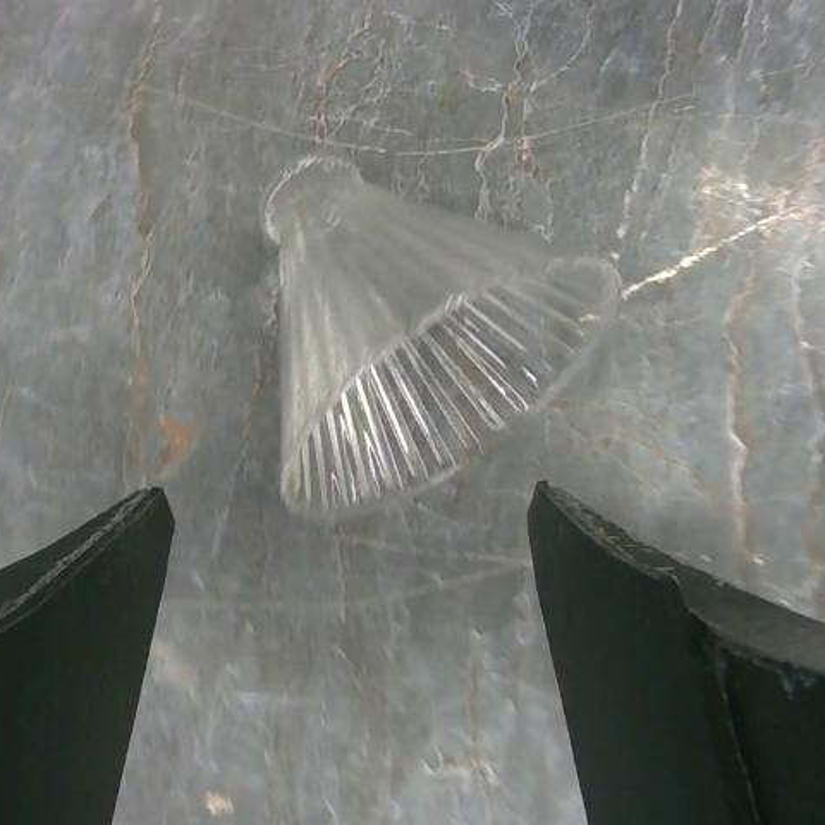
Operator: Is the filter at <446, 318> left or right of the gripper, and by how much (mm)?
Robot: It's 29 mm right.
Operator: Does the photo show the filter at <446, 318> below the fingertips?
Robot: No.
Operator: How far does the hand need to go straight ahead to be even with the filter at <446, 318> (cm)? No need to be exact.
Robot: The filter at <446, 318>: 9 cm.
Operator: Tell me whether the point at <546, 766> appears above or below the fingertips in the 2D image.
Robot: In the 2D image, the point at <546, 766> is below the fingertips.
